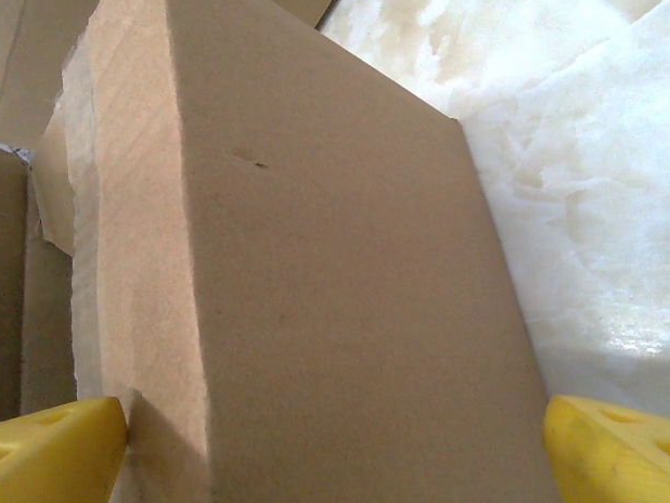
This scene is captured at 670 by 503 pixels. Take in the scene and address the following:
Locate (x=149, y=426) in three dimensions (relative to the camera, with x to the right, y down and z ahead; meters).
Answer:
(-0.039, 0.037, 0.088)

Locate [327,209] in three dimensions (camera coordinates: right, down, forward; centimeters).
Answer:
(-0.2, -1.1, 11.7)

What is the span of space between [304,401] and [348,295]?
0.032 meters

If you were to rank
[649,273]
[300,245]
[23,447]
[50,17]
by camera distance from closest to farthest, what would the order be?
[23,447]
[300,245]
[649,273]
[50,17]

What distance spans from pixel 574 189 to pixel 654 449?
0.468 feet

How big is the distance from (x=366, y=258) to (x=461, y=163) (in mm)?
108

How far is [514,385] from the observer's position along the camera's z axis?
6.39 inches

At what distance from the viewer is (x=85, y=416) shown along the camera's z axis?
8.1 cm

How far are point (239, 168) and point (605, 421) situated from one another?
0.091m

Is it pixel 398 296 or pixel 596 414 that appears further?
pixel 398 296

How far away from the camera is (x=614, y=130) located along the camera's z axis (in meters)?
0.179

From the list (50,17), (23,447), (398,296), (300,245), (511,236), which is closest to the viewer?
(23,447)

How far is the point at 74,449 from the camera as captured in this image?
7.6 centimetres

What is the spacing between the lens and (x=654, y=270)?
0.538 ft

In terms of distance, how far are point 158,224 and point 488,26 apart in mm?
209

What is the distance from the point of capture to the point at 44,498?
2.71 inches

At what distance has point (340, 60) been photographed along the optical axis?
15.4cm

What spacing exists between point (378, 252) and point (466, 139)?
126mm

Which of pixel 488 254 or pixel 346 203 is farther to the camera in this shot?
pixel 488 254

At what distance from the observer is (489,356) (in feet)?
0.513

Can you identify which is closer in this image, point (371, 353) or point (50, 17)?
point (371, 353)

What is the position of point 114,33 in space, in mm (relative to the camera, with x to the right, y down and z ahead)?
(-60, -60, 116)

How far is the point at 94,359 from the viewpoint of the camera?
11.2 centimetres
